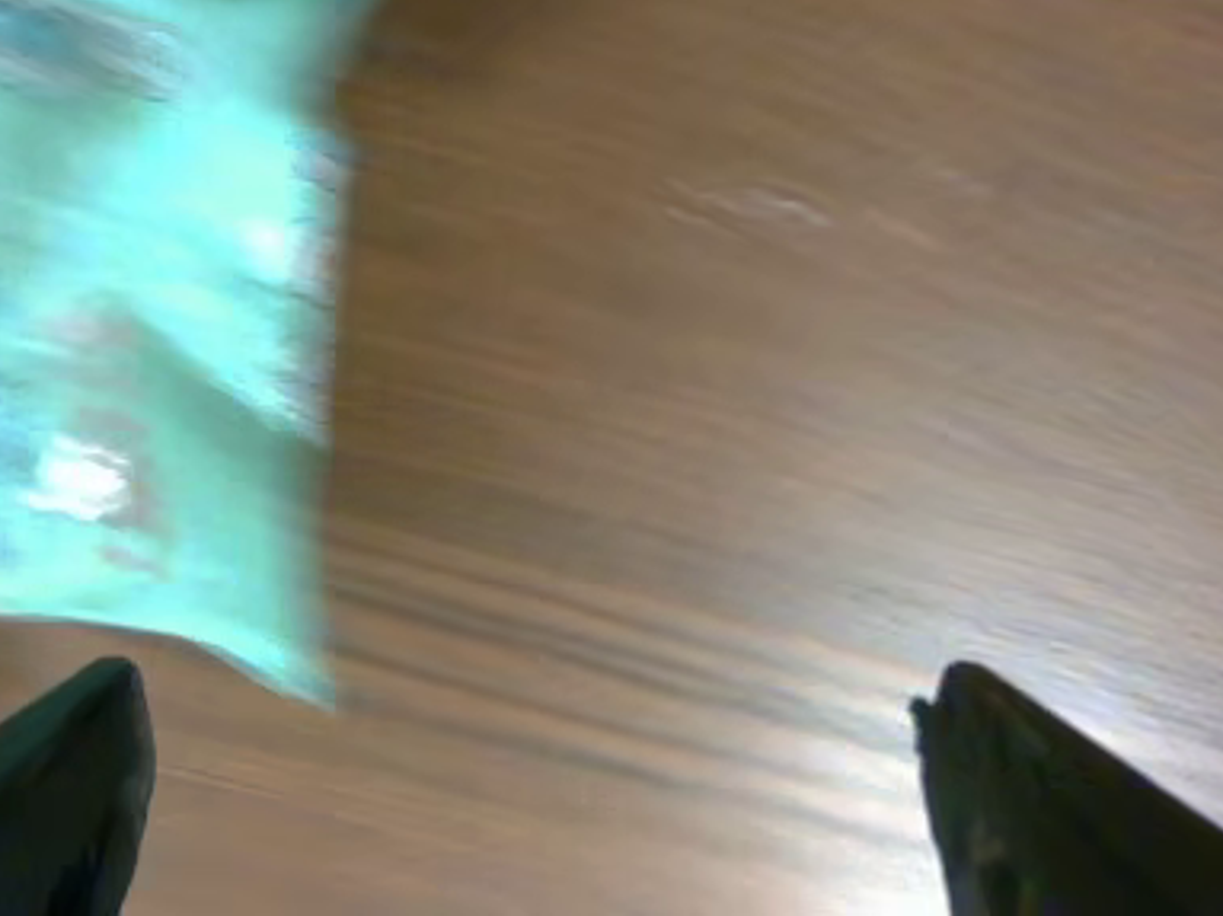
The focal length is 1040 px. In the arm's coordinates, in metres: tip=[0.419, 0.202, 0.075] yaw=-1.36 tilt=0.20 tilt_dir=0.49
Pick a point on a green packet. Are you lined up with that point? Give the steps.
Green packet: pixel (46, 65)
Where the gripper would land: (559, 430)
Gap right in the picture ≈ -0.063 m
Gap up in the picture ≈ 0.059 m
Picture right, in the arm's axes = (cos(yaw), sin(yaw)) = (cos(-1.36), sin(-1.36)) = (0.209, -0.978)
Picture up, in the arm's axes = (-sin(yaw), cos(yaw)) = (0.978, 0.209)
Move = gap right × picture right + gap up × picture up = -0.063 × (0.209, -0.978) + 0.059 × (0.978, 0.209) = (0.045, 0.074) m
Goal = tip + move = (0.419, 0.202) + (0.045, 0.074) = (0.464, 0.276) m
Length of the move = √(0.045² + 0.074²) = 0.087 m
Lined up (within 0.02 m)? 0.087 ≥ 0.02, so no
